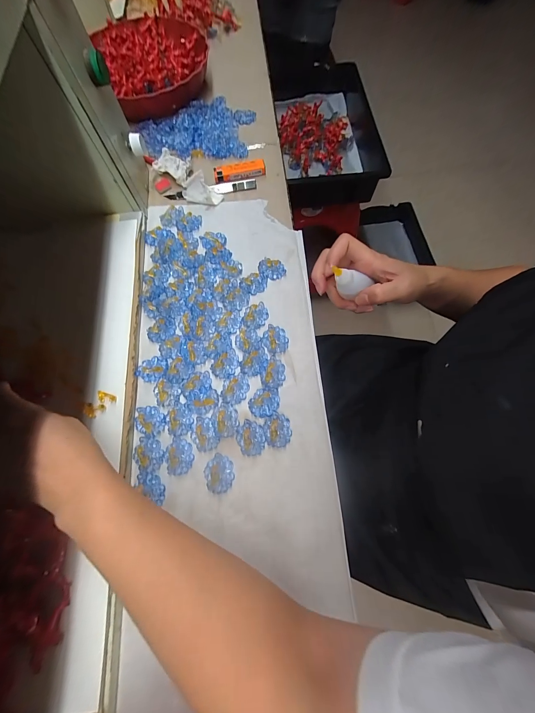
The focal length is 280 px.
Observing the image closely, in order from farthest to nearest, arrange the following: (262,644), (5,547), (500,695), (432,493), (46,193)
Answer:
(46,193), (432,493), (5,547), (262,644), (500,695)

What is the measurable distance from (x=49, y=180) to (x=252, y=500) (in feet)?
1.50

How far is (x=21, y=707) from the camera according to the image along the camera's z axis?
0.22m

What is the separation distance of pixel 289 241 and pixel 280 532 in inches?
14.31

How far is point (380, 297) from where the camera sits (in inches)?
10.53

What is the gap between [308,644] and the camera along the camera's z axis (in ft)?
0.58

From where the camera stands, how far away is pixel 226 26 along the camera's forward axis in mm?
574

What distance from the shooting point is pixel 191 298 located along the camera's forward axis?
369mm

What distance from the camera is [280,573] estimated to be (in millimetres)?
270

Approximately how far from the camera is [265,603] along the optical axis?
0.20 m

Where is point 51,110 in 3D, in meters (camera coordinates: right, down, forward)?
(-0.222, -0.253, 0.287)

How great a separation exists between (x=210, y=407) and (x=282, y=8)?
39.39 inches

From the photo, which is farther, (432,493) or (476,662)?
(432,493)

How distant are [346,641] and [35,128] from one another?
0.54m

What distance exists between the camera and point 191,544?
211mm

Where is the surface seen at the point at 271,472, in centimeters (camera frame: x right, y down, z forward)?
(0.4, 12.4, 29.8)

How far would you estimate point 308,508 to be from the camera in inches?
11.16

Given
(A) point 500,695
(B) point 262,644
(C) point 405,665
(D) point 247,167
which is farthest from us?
(D) point 247,167

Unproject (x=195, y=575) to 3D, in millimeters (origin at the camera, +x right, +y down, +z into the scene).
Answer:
(-50, 154, 196)

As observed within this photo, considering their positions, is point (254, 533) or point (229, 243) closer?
point (254, 533)

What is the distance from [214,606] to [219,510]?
10.4 centimetres

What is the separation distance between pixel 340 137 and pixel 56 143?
0.74 meters

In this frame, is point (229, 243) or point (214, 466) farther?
point (229, 243)
